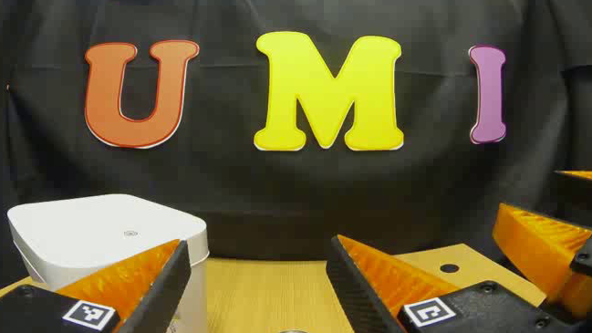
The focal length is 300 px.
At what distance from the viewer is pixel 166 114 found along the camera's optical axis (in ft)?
1.734

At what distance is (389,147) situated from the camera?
0.593 meters

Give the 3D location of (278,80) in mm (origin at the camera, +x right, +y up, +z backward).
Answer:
(-31, 185, -531)

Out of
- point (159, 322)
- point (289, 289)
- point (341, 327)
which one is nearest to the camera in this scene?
point (159, 322)

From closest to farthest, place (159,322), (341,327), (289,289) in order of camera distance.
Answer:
(159,322), (341,327), (289,289)

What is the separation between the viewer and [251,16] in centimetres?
50.3

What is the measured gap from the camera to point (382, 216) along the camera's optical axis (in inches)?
24.92

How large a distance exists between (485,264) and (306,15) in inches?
32.29

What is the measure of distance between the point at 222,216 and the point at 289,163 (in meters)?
0.186

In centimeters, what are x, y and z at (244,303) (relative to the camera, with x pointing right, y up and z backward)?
(-9.0, -31.3, -51.6)

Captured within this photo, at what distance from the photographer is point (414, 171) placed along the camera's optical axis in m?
0.623

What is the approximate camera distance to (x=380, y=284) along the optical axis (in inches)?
3.87

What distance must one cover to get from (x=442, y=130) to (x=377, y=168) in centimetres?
19.3

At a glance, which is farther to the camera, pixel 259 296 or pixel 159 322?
pixel 259 296

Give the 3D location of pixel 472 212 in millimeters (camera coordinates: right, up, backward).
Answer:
(472, -158, -676)

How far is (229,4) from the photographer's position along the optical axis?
498 millimetres

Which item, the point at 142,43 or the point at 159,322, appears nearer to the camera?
the point at 159,322

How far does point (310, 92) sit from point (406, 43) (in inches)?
10.34

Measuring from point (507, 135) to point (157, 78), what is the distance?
870 mm

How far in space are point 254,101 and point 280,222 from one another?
0.932 feet

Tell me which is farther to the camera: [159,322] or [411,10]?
[411,10]

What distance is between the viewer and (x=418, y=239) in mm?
664

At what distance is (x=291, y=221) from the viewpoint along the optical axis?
602 millimetres
